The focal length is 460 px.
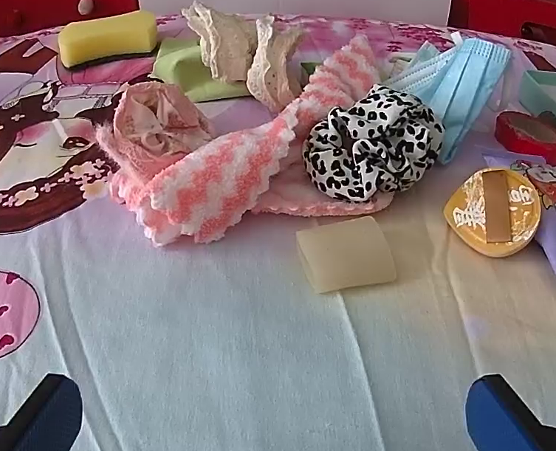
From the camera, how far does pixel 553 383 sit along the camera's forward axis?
0.165 meters

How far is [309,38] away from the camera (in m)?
0.432

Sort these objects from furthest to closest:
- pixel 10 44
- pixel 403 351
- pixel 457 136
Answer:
1. pixel 10 44
2. pixel 457 136
3. pixel 403 351

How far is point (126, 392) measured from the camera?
0.165 m

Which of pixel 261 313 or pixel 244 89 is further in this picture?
pixel 244 89

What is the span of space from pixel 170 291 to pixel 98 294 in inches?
1.40

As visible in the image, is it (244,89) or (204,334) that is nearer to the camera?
(204,334)

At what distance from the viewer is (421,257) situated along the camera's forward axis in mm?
220

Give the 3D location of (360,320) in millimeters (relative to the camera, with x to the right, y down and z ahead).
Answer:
(36, 41, 192)

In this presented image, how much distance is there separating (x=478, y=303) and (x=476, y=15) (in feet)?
1.716

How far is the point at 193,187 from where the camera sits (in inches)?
8.16

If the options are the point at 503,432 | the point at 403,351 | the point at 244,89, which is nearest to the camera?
the point at 503,432

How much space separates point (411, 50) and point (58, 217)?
14.35 inches

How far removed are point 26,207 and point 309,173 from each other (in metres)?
0.168

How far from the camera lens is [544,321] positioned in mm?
189

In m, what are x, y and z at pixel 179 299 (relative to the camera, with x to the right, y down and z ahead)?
(-0.044, 0.033, 0.199)

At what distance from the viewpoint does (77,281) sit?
0.671 ft

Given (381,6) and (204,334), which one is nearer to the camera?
(204,334)

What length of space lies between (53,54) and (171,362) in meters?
0.390

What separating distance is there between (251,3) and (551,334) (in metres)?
0.500

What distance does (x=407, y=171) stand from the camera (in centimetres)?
23.1

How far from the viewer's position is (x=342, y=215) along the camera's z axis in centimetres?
24.2

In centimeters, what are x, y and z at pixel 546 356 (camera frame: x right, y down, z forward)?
(12.3, 5.8, 17.5)
